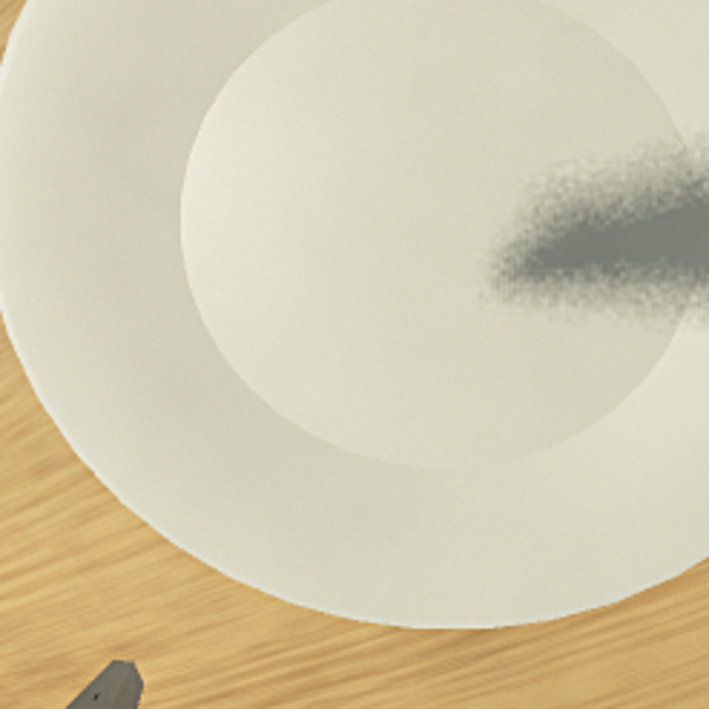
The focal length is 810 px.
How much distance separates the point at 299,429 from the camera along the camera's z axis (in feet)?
0.766

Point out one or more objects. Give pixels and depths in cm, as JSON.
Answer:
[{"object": "plate", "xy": [446, 190], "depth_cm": 19.3}]

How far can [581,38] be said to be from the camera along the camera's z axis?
0.558ft

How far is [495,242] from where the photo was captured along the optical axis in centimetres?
19.8

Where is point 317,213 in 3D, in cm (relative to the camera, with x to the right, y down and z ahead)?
(-1.0, -3.5, 20.1)

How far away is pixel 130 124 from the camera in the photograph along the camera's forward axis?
191 millimetres

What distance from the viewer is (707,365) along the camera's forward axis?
20.0cm

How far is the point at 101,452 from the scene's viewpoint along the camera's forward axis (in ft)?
0.747

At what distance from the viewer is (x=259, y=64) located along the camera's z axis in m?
0.185

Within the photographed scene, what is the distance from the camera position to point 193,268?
214 mm
